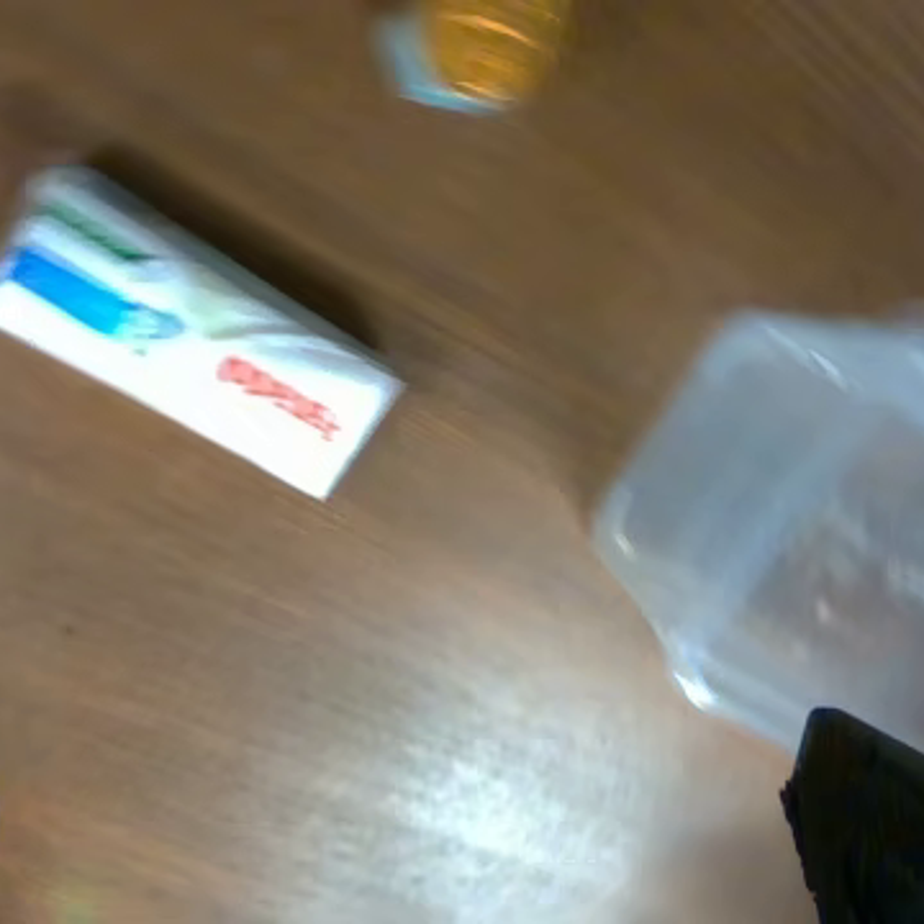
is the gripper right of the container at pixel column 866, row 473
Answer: No.
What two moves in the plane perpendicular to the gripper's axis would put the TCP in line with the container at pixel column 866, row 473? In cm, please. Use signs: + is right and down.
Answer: (20.3, 8.9)
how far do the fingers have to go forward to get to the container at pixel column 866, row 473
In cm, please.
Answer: 25.0
